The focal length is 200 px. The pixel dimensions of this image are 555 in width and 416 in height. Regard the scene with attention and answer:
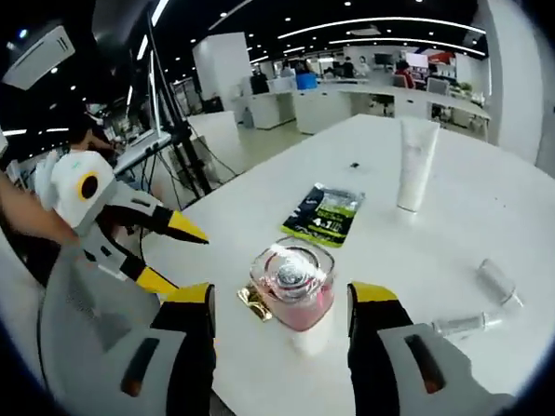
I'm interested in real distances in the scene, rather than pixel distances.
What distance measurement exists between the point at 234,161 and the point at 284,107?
210.6 cm

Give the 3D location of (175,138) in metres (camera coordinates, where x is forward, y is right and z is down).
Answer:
(0.553, -0.335, -0.225)

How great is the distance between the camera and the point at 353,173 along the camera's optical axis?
461mm

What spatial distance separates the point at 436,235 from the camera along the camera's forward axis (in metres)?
0.255

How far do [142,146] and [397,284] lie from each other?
0.647 meters

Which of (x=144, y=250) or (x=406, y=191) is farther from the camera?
(x=144, y=250)

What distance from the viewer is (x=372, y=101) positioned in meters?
2.879

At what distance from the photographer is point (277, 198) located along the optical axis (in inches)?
17.20

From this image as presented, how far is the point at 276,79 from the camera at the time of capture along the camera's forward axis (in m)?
2.868

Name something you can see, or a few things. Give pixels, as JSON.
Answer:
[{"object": "upright pump bottle", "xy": [296, 292]}]

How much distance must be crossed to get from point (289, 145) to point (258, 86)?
1.599m

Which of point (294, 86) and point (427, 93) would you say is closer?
point (427, 93)

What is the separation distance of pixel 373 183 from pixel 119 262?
1.552ft

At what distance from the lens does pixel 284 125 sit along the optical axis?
3.626 m

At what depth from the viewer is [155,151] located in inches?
16.12

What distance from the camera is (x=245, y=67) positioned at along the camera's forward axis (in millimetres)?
3757

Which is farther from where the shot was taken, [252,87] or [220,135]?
[252,87]

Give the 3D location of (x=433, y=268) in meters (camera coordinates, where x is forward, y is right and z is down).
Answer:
(0.214, 0.230, 0.093)
